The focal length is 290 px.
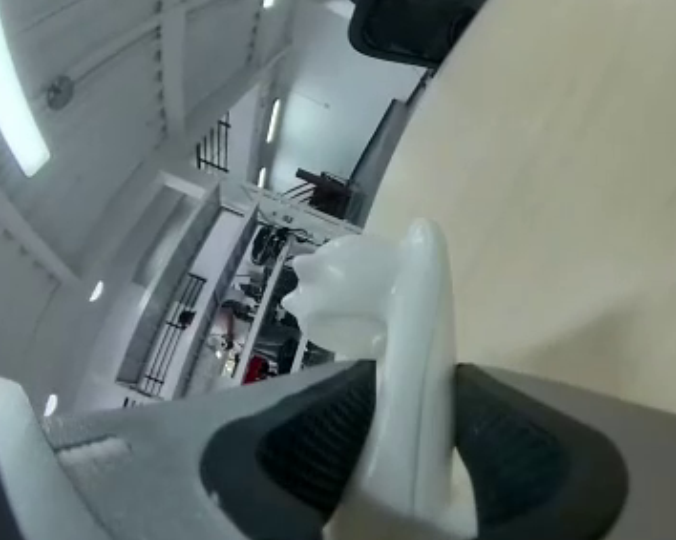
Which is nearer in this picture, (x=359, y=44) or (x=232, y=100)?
(x=359, y=44)

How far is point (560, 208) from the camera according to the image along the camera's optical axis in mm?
142

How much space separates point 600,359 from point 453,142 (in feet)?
1.15

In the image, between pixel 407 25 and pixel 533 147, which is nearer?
pixel 533 147

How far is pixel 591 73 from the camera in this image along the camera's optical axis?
127 millimetres

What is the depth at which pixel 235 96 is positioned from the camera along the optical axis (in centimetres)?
352.8

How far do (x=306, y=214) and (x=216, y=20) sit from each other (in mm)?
2428

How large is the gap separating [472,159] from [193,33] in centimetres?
342.7

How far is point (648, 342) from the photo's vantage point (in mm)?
74

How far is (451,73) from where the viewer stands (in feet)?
1.60

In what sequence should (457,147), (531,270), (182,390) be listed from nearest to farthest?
1. (531,270)
2. (457,147)
3. (182,390)

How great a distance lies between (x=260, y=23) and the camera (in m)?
3.23

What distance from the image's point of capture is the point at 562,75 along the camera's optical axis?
0.522 ft

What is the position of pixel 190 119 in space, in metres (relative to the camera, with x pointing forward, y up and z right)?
(3.122, 1.683, -1.826)

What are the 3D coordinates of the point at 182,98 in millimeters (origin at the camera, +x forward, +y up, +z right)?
(2624, 1658, -1681)

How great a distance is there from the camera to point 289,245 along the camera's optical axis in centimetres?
244.4

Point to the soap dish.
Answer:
(401, 317)

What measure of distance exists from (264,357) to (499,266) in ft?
8.56
